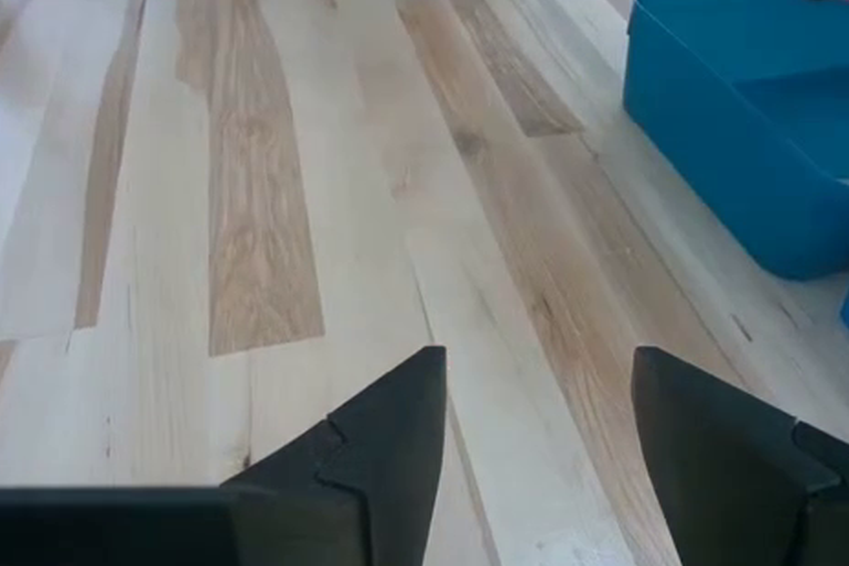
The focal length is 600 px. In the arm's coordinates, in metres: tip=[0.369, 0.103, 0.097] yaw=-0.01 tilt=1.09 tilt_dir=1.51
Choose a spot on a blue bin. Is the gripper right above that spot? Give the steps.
Blue bin: at (831, 112)
Where the gripper would land: (484, 559)
Error right in the image ≈ 0.239 m
Error up in the image ≈ 0.291 m
Image right, in the arm's axes = (cos(yaw), sin(yaw)) = (cos(-0.01), sin(-0.01)) = (1.000, -0.010)
Image up, in the arm's axes = (-sin(yaw), cos(yaw)) = (0.010, 1.000)
Move = error right * image right + error up * image up = 0.239 * (1.000, -0.010) + 0.291 * (0.010, 1.000) = (0.242, 0.289) m
Goal = tip + move = (0.369, 0.103) + (0.242, 0.289) = (0.611, 0.392) m
Distance to move = sqrt(0.242^2 + 0.289^2) = 0.377 m
Lined up (within 0.02 m)? 0.377 >= 0.02, so no
